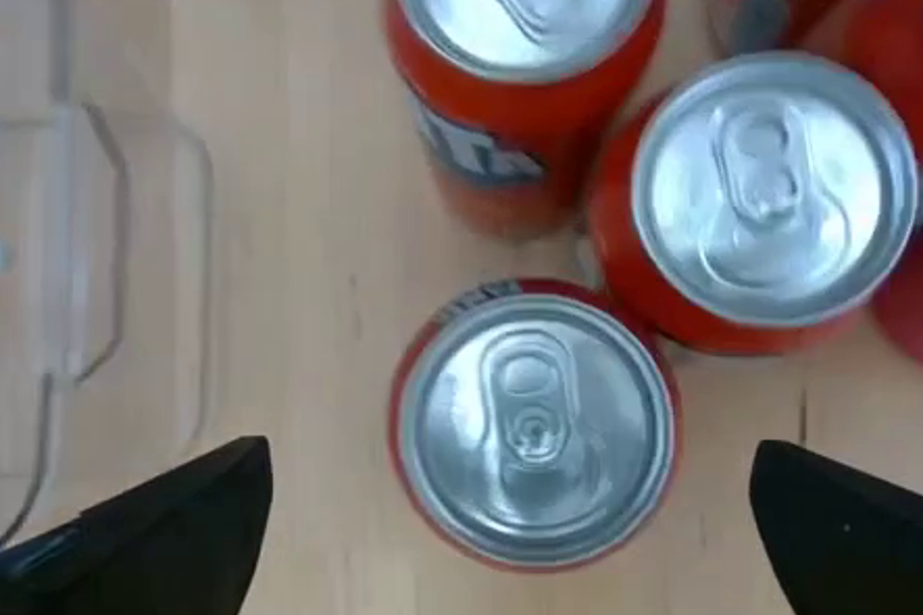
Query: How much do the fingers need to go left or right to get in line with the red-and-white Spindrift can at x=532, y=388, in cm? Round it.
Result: 1 cm to the right
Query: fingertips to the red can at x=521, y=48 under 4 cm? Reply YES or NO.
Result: NO
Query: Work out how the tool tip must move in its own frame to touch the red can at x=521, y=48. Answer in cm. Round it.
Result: 1 cm to the right, 7 cm up, 6 cm forward
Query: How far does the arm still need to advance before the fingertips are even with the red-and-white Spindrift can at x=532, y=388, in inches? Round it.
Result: ~1 in
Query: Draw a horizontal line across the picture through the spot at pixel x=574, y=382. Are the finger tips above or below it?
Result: below
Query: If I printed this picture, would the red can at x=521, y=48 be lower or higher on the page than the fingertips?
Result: higher
